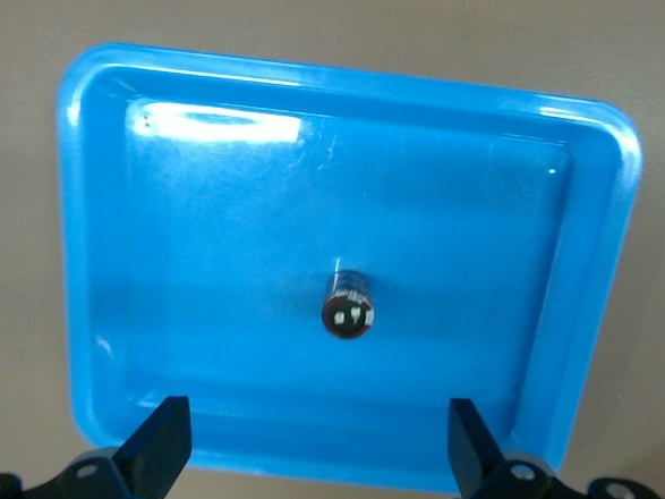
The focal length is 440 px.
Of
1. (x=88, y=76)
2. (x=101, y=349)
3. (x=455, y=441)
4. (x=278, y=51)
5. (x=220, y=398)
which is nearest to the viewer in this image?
(x=455, y=441)

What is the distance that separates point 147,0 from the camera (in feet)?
0.861

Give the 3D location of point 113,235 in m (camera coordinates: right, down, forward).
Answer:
(-0.141, -0.009, 0.286)

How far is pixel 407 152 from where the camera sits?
276mm

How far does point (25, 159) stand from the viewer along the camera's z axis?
286 mm

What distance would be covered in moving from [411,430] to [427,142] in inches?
8.06

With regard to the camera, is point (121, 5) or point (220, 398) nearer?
point (121, 5)

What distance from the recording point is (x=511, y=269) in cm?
29.0

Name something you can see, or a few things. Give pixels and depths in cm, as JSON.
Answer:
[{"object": "capacitor", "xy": [349, 304], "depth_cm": 24.9}]

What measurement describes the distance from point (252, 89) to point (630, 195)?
0.739 feet

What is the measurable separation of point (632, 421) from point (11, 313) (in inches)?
17.86

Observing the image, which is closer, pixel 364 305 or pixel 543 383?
pixel 364 305

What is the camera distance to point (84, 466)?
0.347 feet

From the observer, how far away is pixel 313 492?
0.335m

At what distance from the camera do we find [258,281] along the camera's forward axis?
298 millimetres

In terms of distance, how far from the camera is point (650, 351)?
11.85 inches

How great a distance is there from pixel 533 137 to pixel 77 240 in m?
0.284

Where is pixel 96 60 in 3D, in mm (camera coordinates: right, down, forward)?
(-127, -102, 242)
